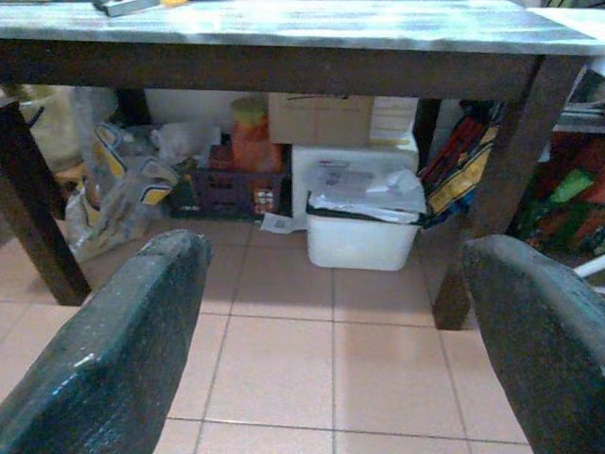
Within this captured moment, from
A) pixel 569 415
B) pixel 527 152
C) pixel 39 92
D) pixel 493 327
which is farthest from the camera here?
pixel 39 92

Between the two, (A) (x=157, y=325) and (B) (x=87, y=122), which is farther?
(B) (x=87, y=122)

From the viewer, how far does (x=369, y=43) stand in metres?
0.53

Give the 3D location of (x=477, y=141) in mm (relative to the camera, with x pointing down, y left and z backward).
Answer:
(-208, -450, -986)

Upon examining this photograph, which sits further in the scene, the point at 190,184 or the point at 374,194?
the point at 190,184

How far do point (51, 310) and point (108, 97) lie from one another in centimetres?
65.9

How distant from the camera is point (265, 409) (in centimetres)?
83.5

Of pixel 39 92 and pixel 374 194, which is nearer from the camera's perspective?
pixel 374 194

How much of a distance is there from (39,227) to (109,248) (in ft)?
1.09

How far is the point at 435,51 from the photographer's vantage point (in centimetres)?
54.8

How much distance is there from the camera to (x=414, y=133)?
1.32 meters

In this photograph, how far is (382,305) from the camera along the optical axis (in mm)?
1043

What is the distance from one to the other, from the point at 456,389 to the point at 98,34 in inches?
37.98

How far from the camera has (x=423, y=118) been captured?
4.176 feet

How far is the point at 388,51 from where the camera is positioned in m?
0.55

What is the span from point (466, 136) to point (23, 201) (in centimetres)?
127.1

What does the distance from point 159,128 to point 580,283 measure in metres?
1.28

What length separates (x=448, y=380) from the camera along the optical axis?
88.2 cm

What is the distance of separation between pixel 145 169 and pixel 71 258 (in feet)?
1.05

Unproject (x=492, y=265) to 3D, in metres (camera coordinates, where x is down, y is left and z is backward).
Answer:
(0.010, -0.043, -0.087)

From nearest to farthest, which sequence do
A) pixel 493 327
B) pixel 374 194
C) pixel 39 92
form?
pixel 493 327 < pixel 374 194 < pixel 39 92

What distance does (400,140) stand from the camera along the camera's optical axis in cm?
117.4

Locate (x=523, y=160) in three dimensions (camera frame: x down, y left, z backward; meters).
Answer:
(-0.108, -0.384, -0.667)
